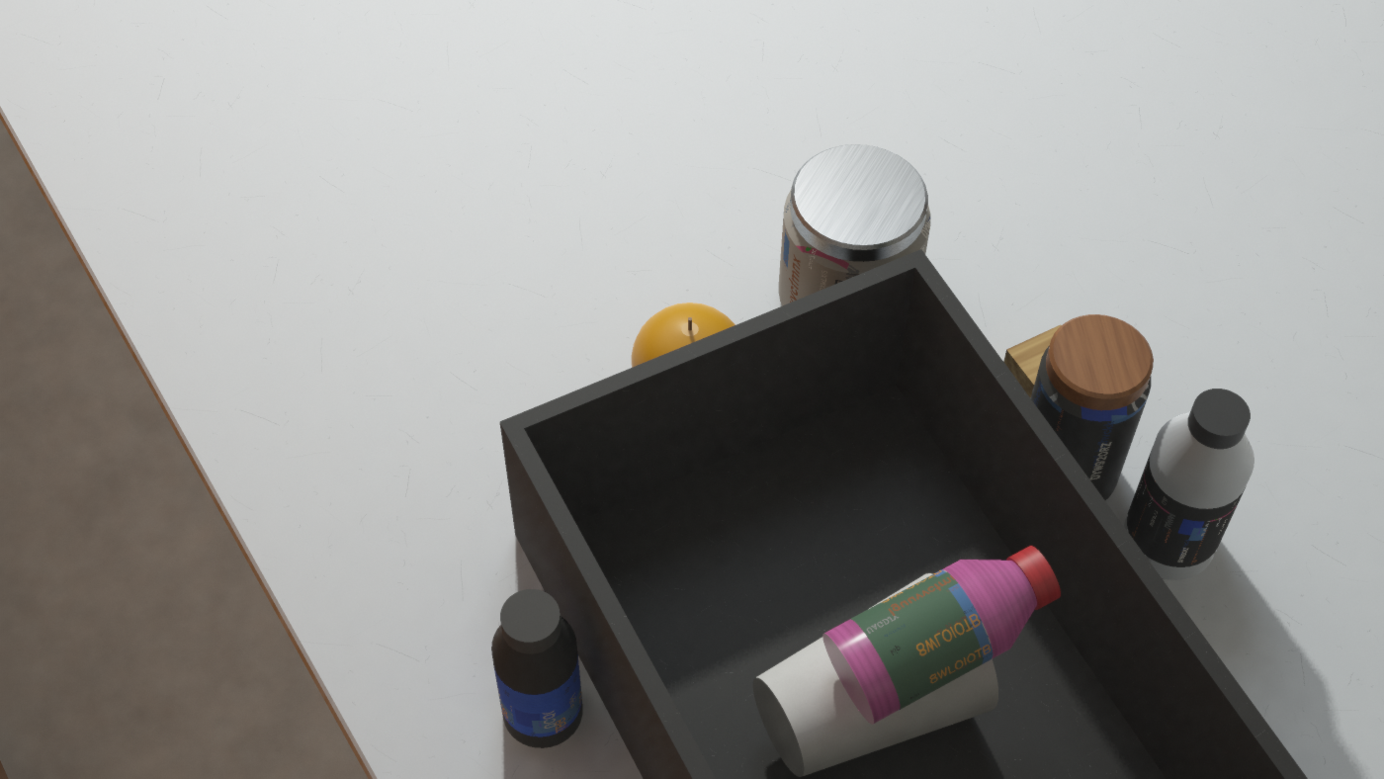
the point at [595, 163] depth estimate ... 1.29 m
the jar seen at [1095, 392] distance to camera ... 1.04 m
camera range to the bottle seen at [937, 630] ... 0.95 m
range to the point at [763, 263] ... 1.24 m
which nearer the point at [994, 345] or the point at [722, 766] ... The point at [722, 766]
